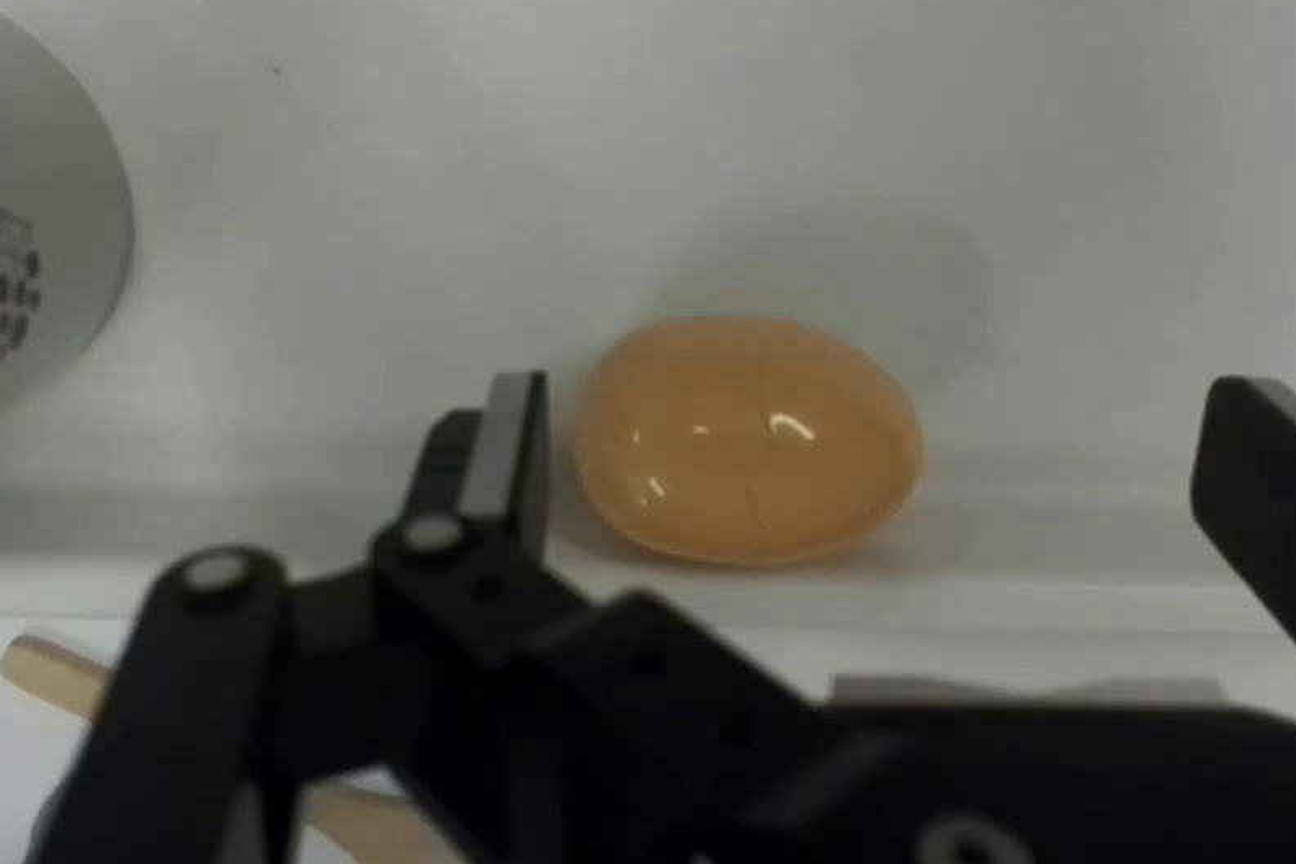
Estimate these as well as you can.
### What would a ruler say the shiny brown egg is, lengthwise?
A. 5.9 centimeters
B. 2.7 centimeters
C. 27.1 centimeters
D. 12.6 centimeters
A

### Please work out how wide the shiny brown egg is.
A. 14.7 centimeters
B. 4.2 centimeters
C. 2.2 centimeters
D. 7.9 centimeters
B

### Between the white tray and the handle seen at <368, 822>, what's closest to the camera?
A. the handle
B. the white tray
B

